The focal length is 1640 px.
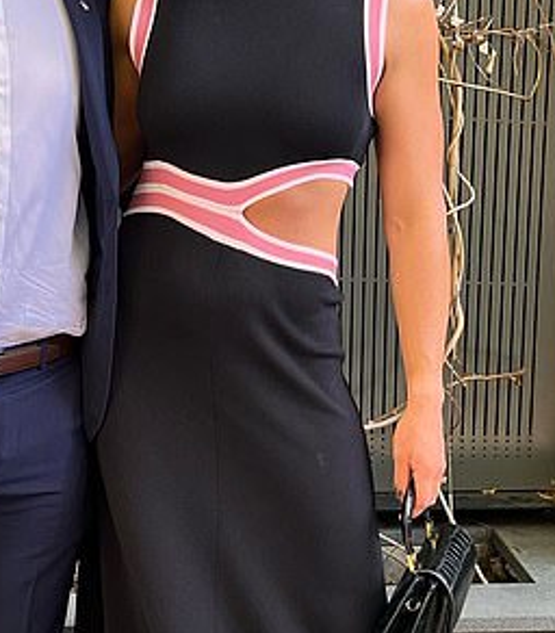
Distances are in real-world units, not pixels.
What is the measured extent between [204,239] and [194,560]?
0.53 m

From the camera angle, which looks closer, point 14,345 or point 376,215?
point 14,345

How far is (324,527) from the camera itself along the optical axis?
8.87ft

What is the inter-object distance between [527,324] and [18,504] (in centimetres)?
175

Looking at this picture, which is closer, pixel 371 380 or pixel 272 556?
pixel 272 556

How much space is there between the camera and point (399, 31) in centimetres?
258

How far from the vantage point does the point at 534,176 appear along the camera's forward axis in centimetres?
408

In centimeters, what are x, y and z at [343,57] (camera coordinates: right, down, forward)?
(10, -40, 255)

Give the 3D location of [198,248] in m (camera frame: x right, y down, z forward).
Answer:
(-0.13, -0.11, 2.63)

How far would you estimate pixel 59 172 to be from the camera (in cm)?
264

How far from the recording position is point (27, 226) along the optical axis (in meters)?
2.64

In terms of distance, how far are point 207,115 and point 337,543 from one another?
2.39ft

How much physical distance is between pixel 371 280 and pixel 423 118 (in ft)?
4.88

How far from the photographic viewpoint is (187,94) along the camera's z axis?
2.57 meters

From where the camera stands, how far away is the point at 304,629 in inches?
107

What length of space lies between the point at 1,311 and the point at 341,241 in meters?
1.52

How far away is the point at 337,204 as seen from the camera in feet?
8.72

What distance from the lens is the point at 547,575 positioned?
3585 mm

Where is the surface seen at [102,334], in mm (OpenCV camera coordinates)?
(-287, 30, 2686)

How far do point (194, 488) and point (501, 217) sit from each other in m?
1.63
